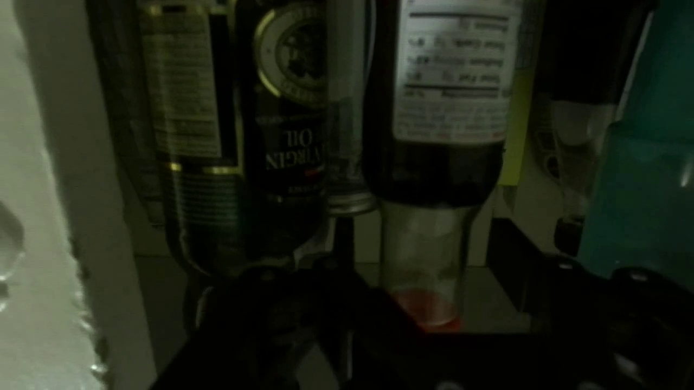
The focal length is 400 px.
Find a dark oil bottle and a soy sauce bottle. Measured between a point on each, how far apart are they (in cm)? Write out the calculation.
Dark oil bottle: at (293, 141), depth ≈ 14.0 cm
Soy sauce bottle: at (444, 168), depth ≈ 12.0 cm
Difference in the image plane ≈ 5.0 cm
Depth difference = 14.0 − 12.0 = 2.0 cm
Distance = √(difference in the image plane² + depth difference²) = √(5.0² + 2.0²) = 5.4 cm
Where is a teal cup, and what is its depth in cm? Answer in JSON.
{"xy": [639, 206], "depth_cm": 14.9}
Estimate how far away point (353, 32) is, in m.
0.16
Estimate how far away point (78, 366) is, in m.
0.11
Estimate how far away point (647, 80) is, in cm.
15.0
